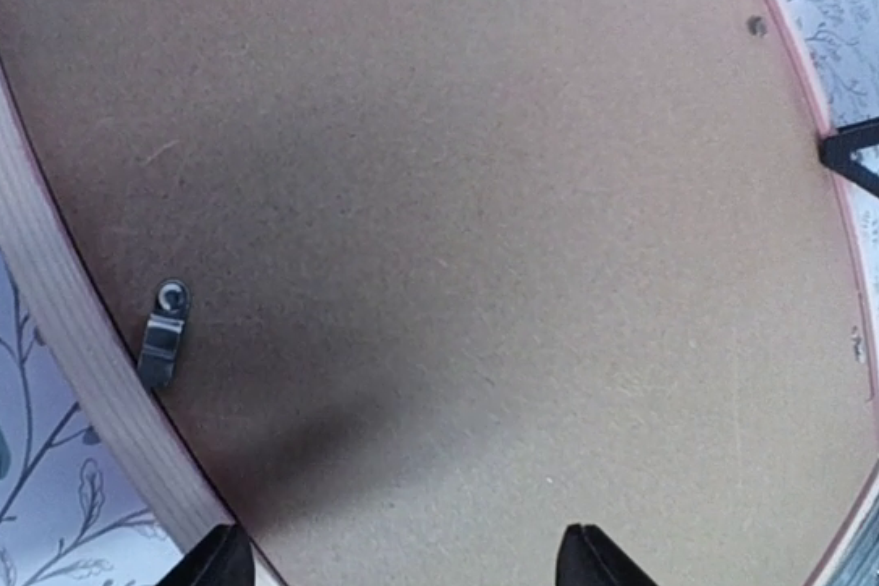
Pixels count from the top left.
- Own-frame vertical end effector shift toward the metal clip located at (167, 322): up
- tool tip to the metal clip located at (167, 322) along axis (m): 0.034
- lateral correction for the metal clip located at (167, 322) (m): left: 0.052
